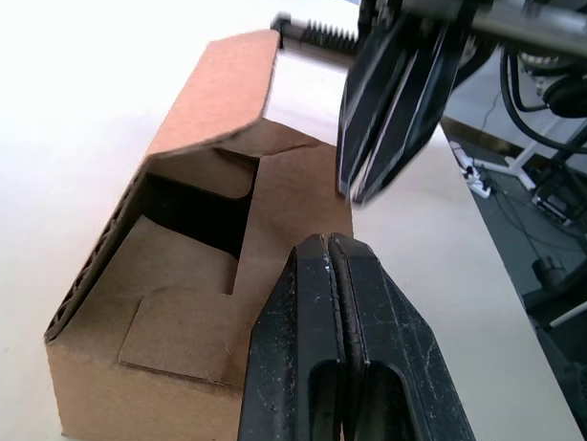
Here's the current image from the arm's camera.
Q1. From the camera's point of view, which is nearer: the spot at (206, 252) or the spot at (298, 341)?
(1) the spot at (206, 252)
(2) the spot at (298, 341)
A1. 2

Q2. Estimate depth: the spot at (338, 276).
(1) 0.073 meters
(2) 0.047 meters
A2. 1

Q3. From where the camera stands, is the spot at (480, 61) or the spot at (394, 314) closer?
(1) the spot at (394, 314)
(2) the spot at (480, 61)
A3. 1

